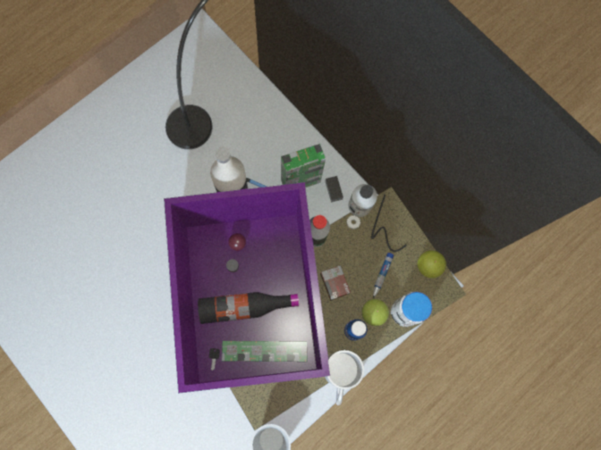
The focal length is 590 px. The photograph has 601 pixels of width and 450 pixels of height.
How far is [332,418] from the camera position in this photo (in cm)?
221.4

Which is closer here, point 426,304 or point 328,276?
point 426,304

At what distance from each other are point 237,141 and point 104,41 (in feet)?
1.326

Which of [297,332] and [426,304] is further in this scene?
[297,332]

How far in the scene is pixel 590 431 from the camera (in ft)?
7.335

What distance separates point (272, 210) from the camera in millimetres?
1388

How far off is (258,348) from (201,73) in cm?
72.8

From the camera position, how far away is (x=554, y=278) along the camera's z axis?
2365mm

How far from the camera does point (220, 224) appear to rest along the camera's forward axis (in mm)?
1448

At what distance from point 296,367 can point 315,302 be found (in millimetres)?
254

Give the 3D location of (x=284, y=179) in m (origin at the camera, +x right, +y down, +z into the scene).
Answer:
(-0.037, -0.106, 1.389)

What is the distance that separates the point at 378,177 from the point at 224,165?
87.8 cm

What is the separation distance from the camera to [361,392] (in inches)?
88.16

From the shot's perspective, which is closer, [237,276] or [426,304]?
[426,304]

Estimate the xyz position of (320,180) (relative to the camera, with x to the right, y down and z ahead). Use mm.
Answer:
(49, -109, 1466)

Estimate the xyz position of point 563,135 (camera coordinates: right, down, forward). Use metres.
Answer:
(0.469, -0.160, 1.079)

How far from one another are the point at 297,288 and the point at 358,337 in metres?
0.192

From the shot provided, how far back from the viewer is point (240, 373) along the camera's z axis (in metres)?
1.368

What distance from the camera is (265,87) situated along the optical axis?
154.1cm

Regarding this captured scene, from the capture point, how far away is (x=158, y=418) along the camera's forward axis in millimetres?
1341

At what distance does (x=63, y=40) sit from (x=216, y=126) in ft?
4.684
